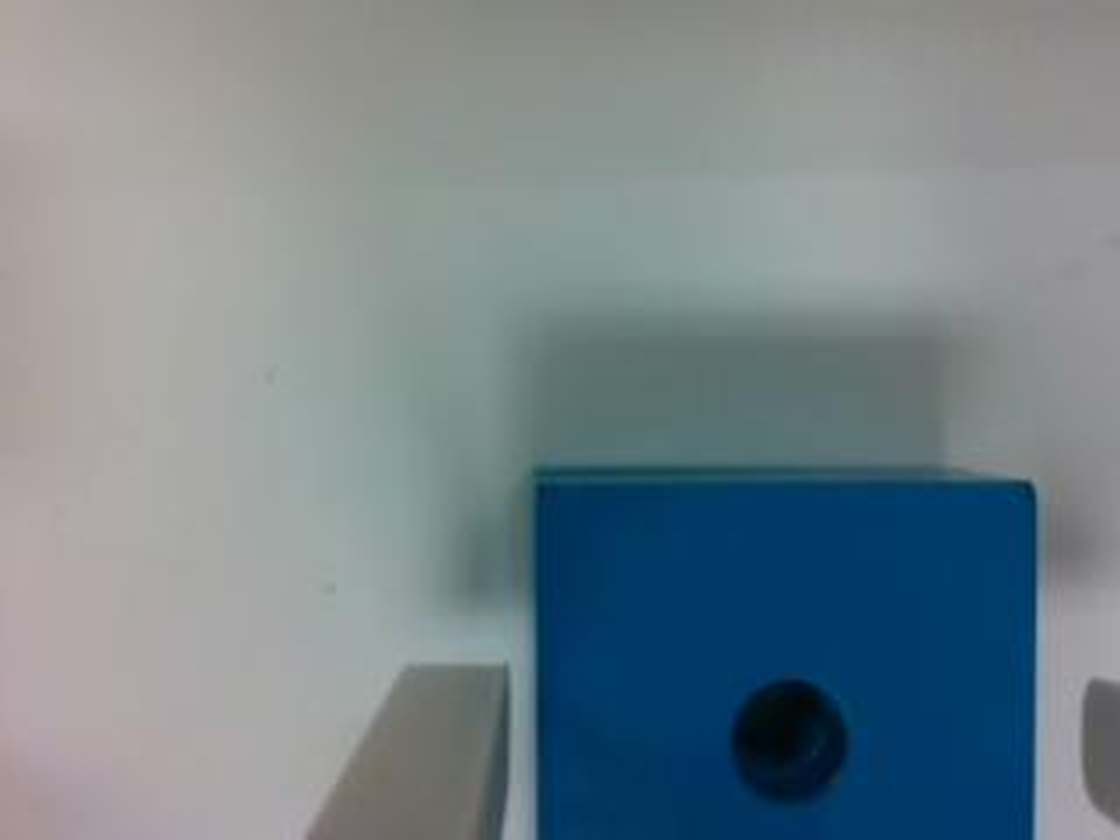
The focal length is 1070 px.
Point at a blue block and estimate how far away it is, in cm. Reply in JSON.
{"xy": [789, 656], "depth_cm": 13.3}
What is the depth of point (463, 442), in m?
0.17
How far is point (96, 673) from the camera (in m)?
0.16
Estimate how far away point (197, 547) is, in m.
0.16
